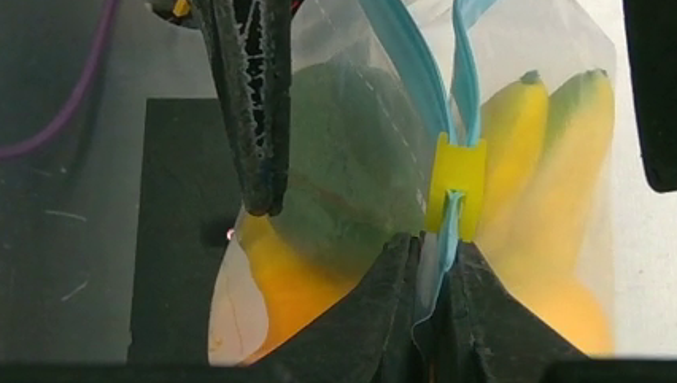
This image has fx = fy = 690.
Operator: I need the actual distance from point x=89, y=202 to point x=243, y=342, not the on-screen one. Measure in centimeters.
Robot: approx. 25.1 centimetres
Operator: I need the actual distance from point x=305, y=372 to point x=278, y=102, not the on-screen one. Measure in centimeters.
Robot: approx. 3.5 centimetres
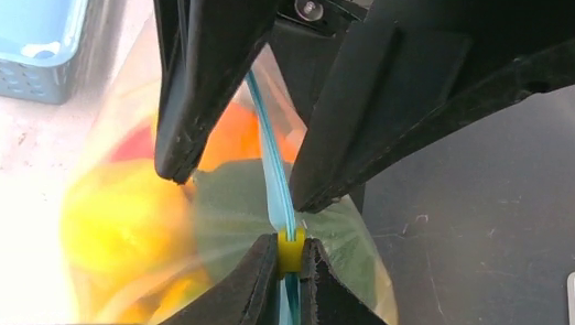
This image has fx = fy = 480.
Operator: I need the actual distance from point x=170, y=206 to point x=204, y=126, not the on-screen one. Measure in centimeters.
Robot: approx. 8.5 centimetres
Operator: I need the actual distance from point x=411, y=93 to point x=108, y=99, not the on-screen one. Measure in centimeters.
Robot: approx. 32.8 centimetres
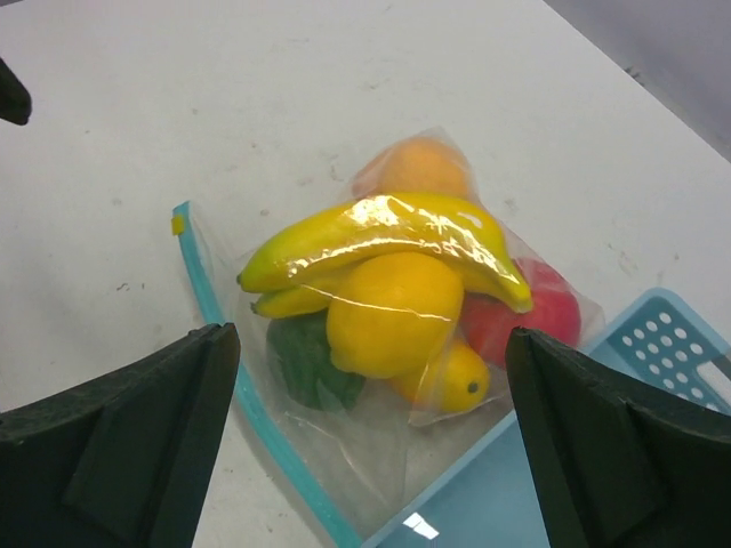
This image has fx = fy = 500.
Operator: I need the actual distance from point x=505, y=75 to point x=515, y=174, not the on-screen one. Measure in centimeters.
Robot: approx. 13.9 centimetres
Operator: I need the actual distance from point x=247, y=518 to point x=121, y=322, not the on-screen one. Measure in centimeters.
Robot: approx. 17.6 centimetres
